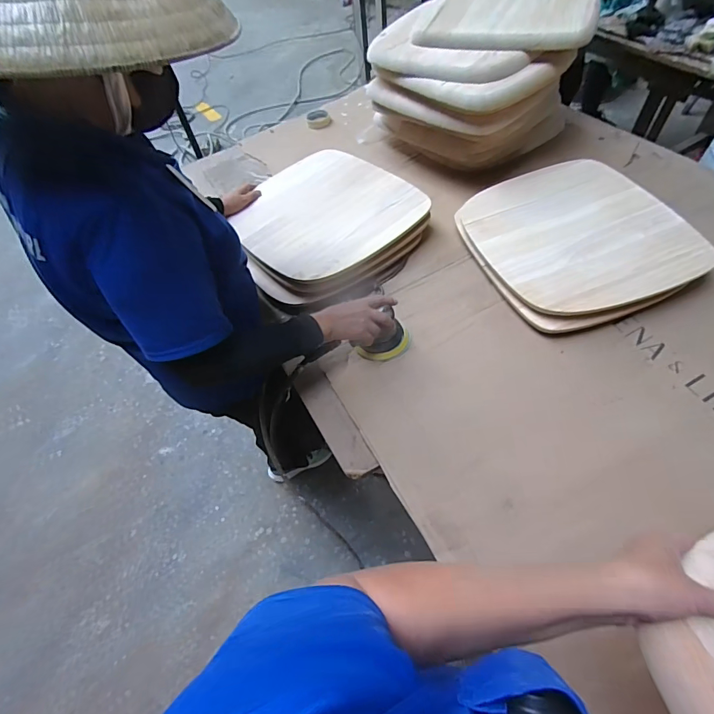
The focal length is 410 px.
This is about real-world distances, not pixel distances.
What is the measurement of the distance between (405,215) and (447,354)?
1.239 ft

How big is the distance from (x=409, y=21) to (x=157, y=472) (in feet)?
5.665

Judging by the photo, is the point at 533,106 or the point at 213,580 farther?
the point at 213,580

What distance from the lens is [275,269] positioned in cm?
91.6

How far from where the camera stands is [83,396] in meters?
1.867

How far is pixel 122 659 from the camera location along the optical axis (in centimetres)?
130.8

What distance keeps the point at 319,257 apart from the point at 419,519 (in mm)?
581

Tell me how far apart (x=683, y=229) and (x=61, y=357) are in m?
2.422

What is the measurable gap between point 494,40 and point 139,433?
1.789 m

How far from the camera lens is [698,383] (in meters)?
0.720

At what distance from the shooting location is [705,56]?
129.4 centimetres

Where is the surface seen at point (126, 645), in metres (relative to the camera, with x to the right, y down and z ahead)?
(-0.748, 0.934, 1.323)

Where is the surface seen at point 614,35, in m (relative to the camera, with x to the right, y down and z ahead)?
(0.912, -1.138, 1.445)

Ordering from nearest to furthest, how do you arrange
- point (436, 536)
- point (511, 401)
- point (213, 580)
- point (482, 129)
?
point (436, 536), point (511, 401), point (482, 129), point (213, 580)

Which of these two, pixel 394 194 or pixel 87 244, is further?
pixel 394 194

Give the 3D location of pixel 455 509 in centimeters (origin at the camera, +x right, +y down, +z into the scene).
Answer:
(15.7, 24.4, 65.2)

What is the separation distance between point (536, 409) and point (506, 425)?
0.068 metres

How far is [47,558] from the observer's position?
1.472 meters

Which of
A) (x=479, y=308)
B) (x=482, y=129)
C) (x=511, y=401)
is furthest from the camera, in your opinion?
(x=482, y=129)

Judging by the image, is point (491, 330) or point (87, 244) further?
point (491, 330)

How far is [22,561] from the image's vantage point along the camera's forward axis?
4.867ft

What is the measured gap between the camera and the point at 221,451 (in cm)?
161.7

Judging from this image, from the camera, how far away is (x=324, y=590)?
31.8cm
